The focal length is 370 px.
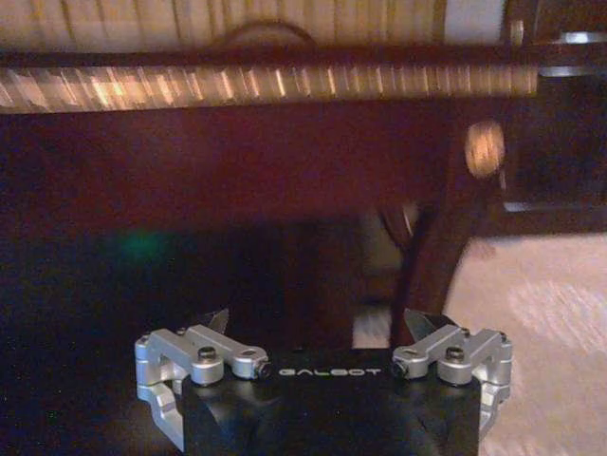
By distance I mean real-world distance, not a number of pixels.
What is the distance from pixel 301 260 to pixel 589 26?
1.74 metres

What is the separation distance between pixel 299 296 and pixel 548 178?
1642mm

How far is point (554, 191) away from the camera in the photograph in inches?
73.22

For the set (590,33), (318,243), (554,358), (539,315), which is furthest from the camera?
(590,33)

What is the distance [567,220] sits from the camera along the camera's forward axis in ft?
6.22

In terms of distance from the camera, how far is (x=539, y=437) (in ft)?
2.73

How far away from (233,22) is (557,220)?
6.826 ft

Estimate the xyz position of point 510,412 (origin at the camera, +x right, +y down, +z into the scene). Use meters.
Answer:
(0.513, 0.443, 0.892)

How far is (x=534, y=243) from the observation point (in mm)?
1782

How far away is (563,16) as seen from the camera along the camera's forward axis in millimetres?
1576

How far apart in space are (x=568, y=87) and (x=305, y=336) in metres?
1.71

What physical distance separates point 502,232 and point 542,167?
366 mm

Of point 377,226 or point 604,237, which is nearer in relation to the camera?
point 377,226

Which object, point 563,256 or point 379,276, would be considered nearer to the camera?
point 379,276

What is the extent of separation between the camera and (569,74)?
1.65 meters

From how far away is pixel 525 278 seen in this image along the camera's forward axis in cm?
147.3

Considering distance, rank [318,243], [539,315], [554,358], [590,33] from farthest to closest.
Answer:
[590,33]
[539,315]
[554,358]
[318,243]

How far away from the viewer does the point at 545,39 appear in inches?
62.47

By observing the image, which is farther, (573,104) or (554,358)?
(573,104)

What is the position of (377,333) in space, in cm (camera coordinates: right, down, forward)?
(24.5, 32.6, 116.8)

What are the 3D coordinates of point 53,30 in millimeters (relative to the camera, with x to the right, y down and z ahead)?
(-1305, -1059, 1952)

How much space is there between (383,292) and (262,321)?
1.775 feet

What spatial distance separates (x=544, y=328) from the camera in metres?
1.19
